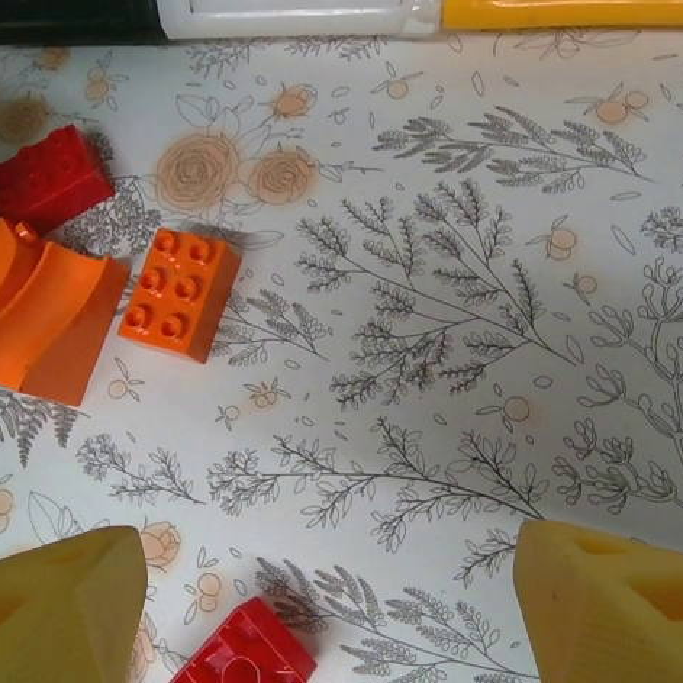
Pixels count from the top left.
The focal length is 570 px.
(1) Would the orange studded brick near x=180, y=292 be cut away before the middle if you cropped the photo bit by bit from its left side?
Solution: yes
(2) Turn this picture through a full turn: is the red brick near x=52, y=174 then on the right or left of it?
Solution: left
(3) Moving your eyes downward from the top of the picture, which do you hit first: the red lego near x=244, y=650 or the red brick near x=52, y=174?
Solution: the red brick
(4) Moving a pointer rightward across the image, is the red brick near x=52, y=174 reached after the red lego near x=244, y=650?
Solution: no
